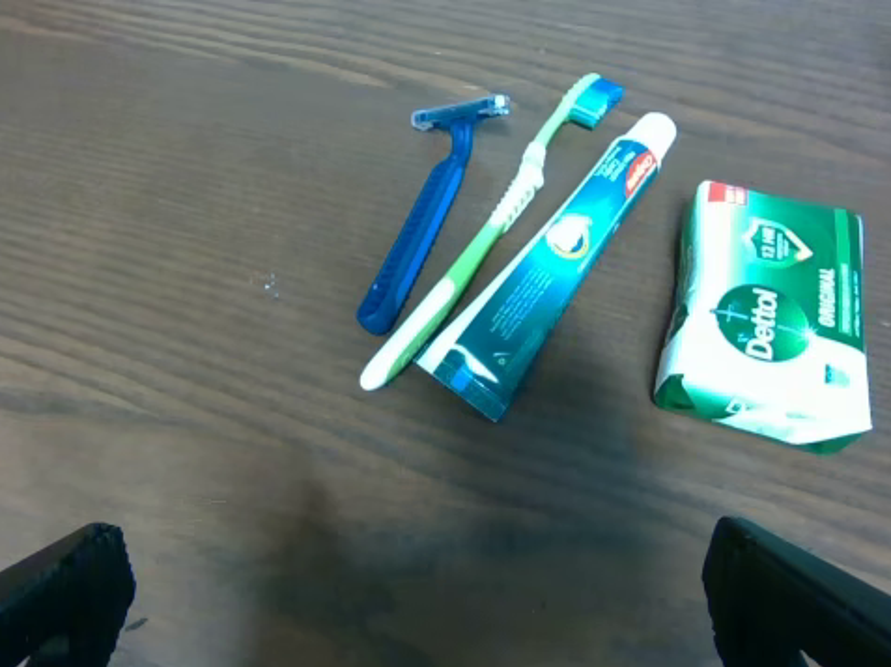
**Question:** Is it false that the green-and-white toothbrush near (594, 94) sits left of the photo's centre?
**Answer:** yes

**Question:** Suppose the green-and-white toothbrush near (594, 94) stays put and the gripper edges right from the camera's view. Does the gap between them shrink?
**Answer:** yes

